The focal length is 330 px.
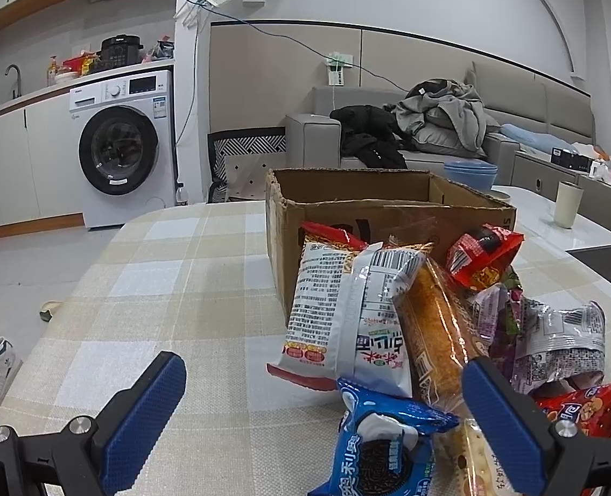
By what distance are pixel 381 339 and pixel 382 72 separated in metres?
2.809

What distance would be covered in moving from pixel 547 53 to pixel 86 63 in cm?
453.3

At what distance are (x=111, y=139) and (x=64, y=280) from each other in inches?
39.54

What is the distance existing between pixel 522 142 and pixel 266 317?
2.892m

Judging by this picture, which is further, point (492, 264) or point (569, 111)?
point (569, 111)

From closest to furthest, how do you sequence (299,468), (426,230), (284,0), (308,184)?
(299,468) → (426,230) → (308,184) → (284,0)

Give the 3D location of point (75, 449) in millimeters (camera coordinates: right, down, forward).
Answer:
(-56, 46, 53)

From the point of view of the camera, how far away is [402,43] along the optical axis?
238.6 centimetres

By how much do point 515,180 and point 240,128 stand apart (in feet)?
6.823

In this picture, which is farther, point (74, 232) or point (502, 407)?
point (74, 232)

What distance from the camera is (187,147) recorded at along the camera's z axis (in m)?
2.055

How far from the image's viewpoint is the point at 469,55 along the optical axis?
2.472 metres

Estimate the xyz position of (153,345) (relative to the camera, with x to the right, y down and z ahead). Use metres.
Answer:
(-0.167, 0.103, 0.322)

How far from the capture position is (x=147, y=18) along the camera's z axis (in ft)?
6.191

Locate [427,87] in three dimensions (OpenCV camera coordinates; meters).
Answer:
(0.929, -1.281, 2.256)

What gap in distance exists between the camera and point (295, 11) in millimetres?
2193

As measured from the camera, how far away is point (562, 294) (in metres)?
0.376

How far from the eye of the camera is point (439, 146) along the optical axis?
7.258 ft

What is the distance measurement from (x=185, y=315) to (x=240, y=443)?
18.4 centimetres

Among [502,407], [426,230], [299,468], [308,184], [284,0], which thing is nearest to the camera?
[502,407]

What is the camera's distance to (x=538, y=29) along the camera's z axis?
238.3 centimetres

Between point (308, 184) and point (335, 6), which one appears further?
point (335, 6)

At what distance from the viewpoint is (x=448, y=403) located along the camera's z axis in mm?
176
